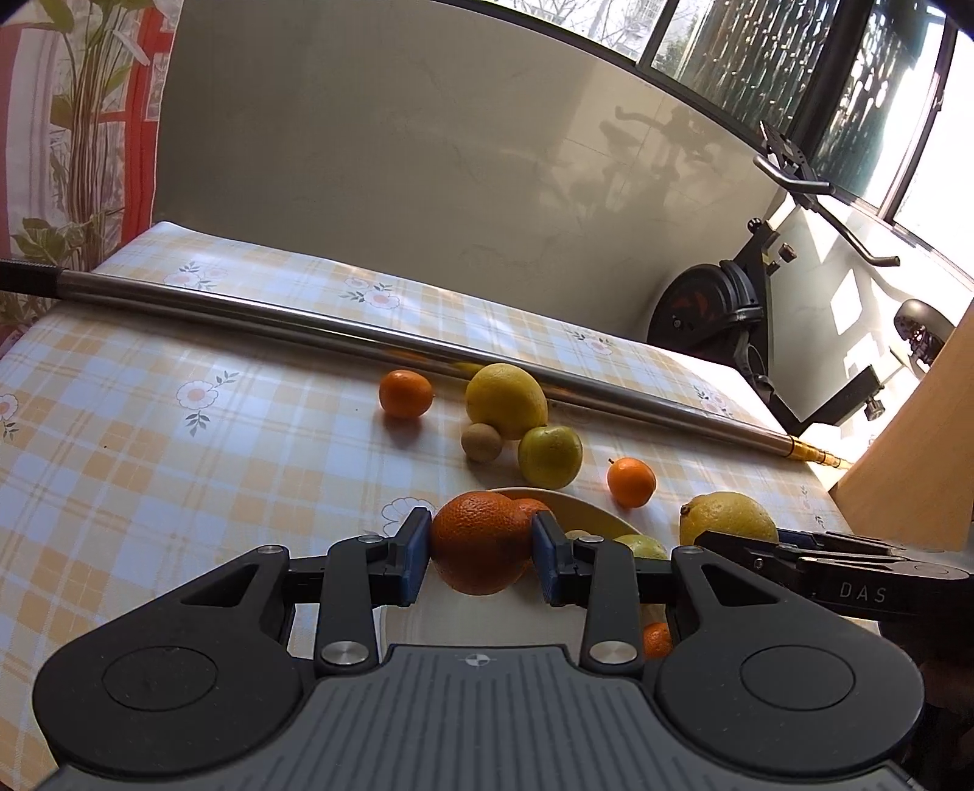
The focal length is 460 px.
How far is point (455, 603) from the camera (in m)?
0.232
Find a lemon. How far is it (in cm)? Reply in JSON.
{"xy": [504, 399], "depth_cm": 32.5}
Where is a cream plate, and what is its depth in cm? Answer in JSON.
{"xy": [592, 512], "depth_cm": 28.9}
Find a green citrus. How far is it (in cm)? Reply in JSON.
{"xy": [549, 457], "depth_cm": 30.5}
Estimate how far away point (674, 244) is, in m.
1.485
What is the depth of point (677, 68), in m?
1.193
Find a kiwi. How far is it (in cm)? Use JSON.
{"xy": [480, 440], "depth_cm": 31.6}
